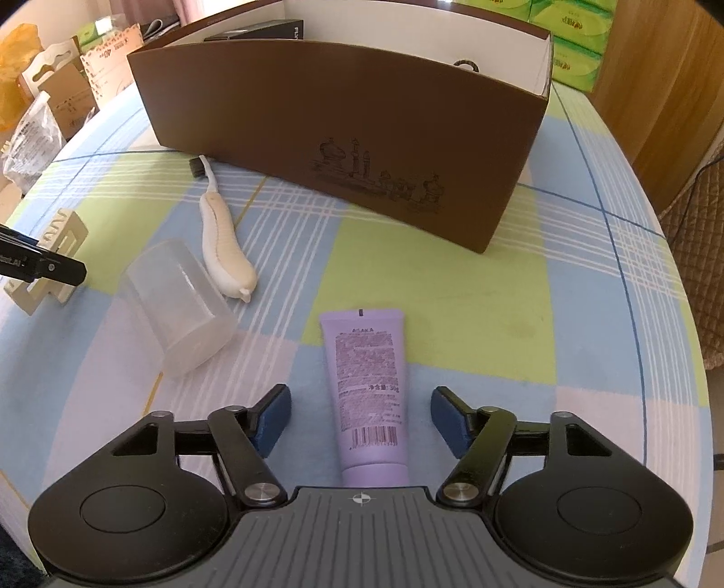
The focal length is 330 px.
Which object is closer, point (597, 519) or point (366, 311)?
point (597, 519)

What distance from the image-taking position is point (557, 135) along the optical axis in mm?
292

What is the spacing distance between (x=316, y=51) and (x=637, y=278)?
27.4 cm

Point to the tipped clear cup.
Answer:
(181,307)

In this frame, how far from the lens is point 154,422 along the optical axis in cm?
7.7

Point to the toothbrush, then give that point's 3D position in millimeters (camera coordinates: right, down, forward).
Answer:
(222, 230), at (-89, -53, 202)

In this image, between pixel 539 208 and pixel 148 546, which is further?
pixel 539 208

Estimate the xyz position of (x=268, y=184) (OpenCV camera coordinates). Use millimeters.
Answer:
(-72, -100, 243)

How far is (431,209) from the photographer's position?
199mm

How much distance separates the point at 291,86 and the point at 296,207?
0.287 feet

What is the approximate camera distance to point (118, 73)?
725 mm

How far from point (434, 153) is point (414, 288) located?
78 millimetres

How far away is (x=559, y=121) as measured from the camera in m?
0.310

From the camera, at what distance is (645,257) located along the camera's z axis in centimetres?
21.2

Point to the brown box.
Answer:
(344,135)

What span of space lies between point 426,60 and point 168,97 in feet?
0.737

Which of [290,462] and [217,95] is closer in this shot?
[290,462]

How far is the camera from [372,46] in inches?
12.37

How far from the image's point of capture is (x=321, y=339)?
17.9 centimetres

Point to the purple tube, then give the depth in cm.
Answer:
[369,385], 14.6 cm

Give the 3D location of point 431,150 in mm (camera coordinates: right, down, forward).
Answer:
(38, -85, 162)
